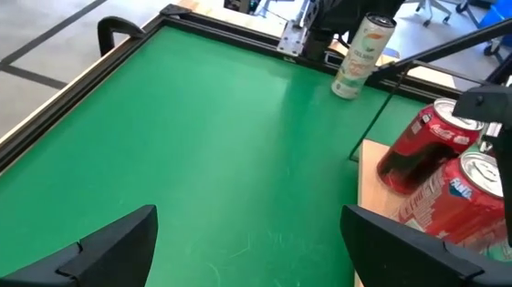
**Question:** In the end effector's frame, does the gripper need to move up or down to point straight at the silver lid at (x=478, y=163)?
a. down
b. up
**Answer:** a

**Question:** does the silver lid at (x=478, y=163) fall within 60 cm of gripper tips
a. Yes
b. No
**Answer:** a

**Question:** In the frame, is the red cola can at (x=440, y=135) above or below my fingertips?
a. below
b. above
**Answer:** b

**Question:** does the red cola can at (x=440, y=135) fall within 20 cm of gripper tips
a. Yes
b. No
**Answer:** b

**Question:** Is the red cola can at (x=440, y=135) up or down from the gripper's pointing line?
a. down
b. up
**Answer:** a

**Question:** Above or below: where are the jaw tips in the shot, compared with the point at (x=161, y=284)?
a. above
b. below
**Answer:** a

